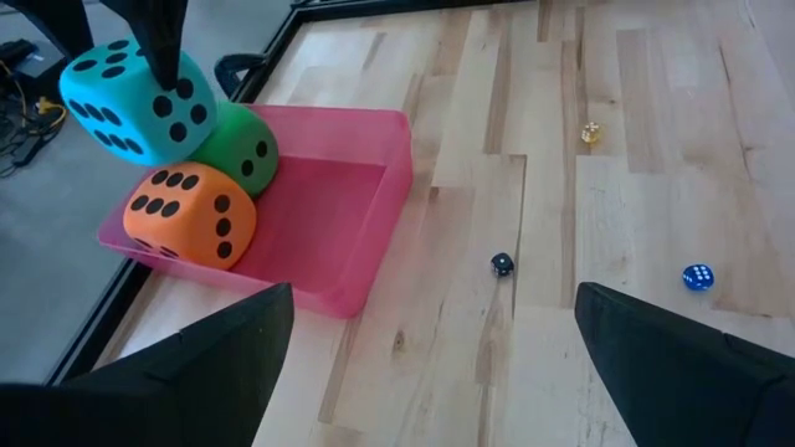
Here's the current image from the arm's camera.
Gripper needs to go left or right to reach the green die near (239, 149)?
left

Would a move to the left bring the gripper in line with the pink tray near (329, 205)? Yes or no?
yes

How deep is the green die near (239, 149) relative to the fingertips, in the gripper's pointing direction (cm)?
29.8 centimetres

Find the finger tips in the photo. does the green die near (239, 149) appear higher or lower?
higher

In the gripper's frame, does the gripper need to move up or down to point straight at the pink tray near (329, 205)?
down

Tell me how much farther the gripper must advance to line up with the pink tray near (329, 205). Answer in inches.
11.5 inches

